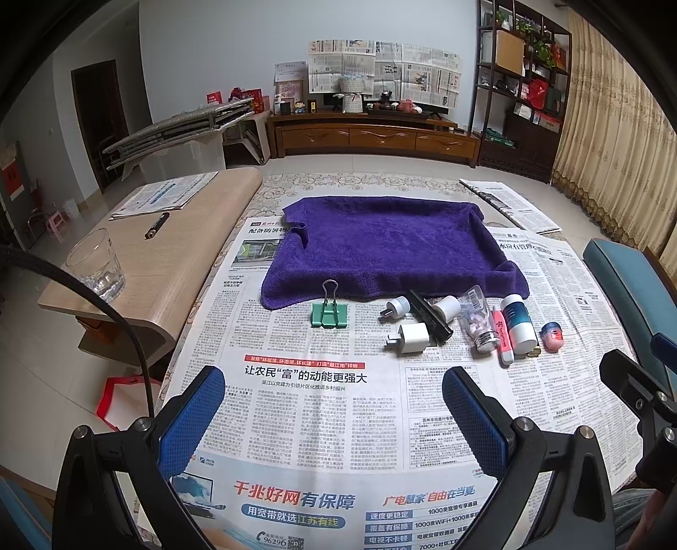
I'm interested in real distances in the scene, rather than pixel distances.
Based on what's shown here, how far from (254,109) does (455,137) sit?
1.692m

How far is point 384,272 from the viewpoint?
12.23 inches

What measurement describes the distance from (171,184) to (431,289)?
2.183ft

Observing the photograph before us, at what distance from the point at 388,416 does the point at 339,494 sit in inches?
3.52

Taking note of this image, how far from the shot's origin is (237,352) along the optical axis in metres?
0.278

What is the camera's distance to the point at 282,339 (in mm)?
292

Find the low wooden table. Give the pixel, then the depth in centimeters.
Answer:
(190, 237), 37.2 centimeters

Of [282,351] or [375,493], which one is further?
[282,351]

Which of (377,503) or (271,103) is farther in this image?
(271,103)

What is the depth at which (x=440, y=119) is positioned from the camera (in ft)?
5.631

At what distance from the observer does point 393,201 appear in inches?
17.57

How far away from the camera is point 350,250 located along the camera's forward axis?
0.390 meters

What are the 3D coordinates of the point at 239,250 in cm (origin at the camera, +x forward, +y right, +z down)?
(40.9, -15.7, -7.4)

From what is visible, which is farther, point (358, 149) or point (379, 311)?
point (358, 149)

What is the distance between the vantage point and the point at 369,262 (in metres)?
0.371

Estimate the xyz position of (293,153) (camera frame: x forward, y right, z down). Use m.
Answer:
(1.959, -0.348, -1.197)

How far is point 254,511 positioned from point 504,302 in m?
0.368

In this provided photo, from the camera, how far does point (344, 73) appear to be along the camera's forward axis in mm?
1512
